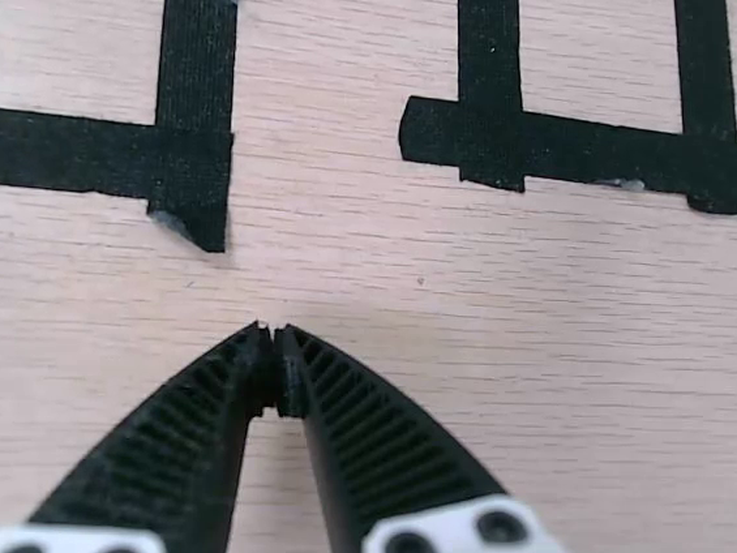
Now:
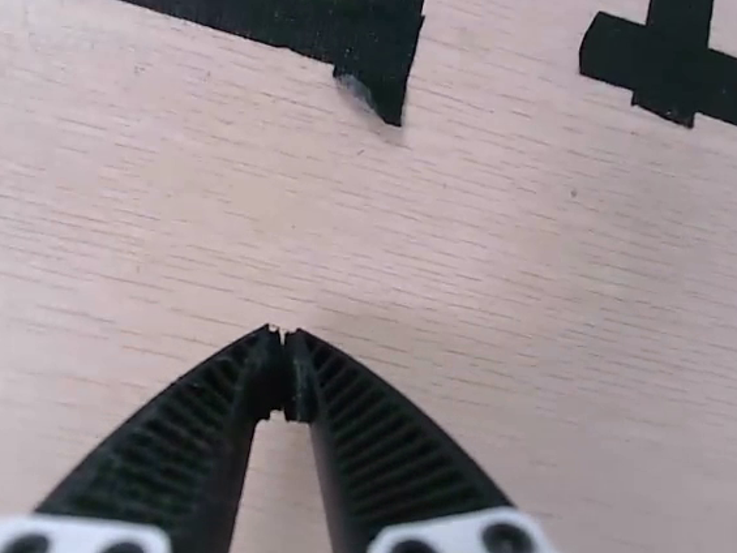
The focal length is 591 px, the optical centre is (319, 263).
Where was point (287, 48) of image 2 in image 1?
[94, 192]
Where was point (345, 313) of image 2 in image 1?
hidden
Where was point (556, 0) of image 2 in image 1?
[365, 94]
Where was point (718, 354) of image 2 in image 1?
[599, 414]
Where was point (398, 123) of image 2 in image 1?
[221, 248]
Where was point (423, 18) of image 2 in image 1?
[233, 135]
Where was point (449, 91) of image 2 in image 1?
[273, 203]
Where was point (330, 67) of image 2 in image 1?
[143, 202]
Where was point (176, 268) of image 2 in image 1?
[2, 452]
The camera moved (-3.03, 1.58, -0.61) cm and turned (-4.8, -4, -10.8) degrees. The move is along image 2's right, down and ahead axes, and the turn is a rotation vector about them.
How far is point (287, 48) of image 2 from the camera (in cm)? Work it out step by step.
In image 1: (94, 192)
Lens distortion: small
Without the rotation = (94, 192) rotated by (4.8, 4, 10.8) degrees = (158, 107)
Disparity in x = 158 - 287 = -129 px
Pixels from centre = 158 - 319 = -161 px
Depth = (focal length * move right - pixels from centre * move ahead) / disparity = (591 * (-3.03) - (-161) * (-0.61)) / (-129) = (-1790.73 - 98.21) / (-129) = -1888.94 / (-129) = 14.6 cm
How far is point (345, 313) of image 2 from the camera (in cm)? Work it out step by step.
In image 1: hidden, so can't triangulate
Depth ≈ 14.5 cm
